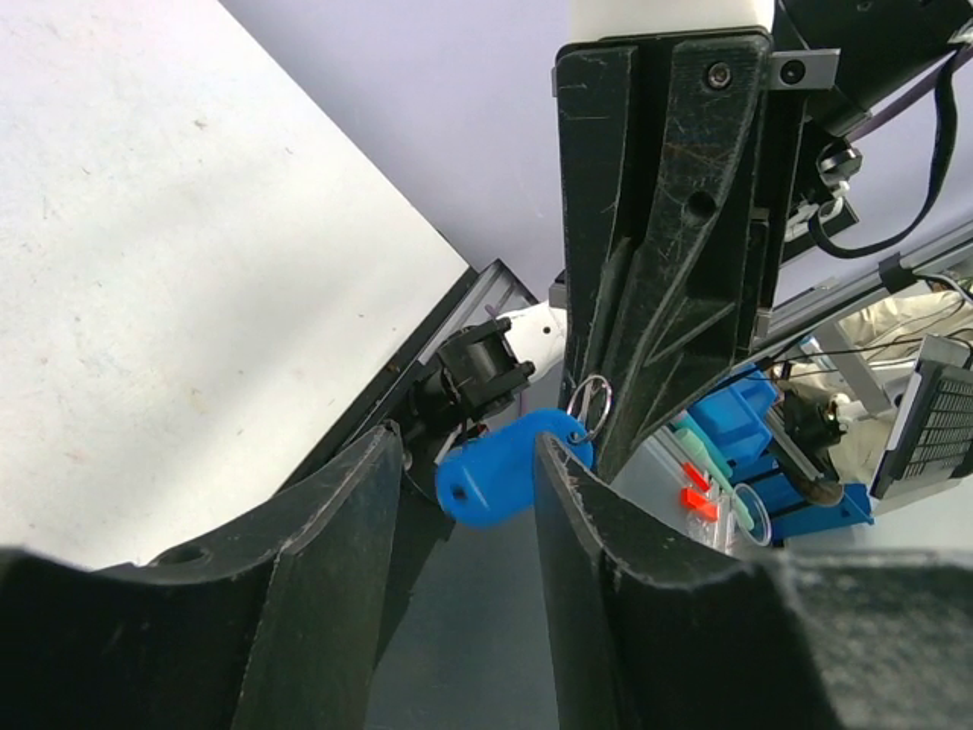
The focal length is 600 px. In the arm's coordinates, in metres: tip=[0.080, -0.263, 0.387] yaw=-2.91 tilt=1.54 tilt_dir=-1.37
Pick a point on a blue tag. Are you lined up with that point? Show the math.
Blue tag: at (484, 479)
Spot straight below the gripper: (101, 661)
Error right in the image ≈ 0.011 m
Error up in the image ≈ -0.006 m, after correcting for the viewing angle (in raw pixels, the point is above the landing spot)
Image right, in the arm's axes = (cos(yaw), sin(yaw)) = (cos(-2.91), sin(-2.91)) = (-0.973, -0.230)
Image up, in the arm's axes = (-sin(yaw), cos(yaw)) = (0.230, -0.973)
Move = error right × image right + error up × image up = 0.011 × (-0.973, -0.230) + (-0.006) × (0.230, -0.973) = (-0.012, 0.003) m
New position = tip + move = (0.080, -0.263) + (-0.012, 0.003) = (0.068, -0.260) m
Distance to move = √((-0.012)² + 0.003²) = 0.012 m
Lined up (within 0.02 m)? 0.012 < 0.02, so yes
